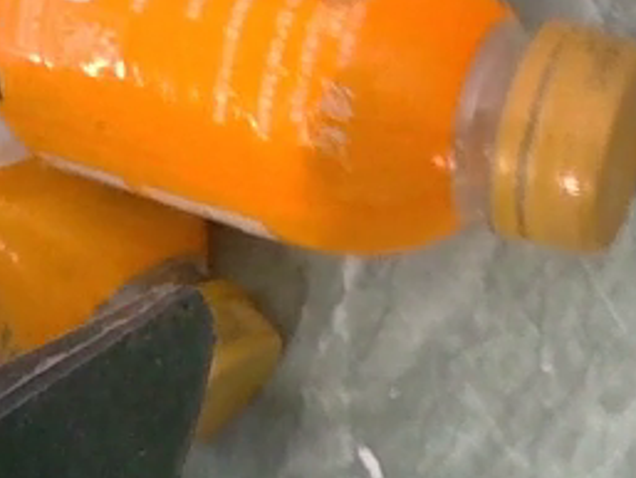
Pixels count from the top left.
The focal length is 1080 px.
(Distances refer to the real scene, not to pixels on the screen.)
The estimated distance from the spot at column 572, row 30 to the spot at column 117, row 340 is 9.4cm.
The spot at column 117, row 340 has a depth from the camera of 13.0cm.
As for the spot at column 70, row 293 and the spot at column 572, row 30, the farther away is the spot at column 70, row 293.
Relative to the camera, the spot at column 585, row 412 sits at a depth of 21.3cm.
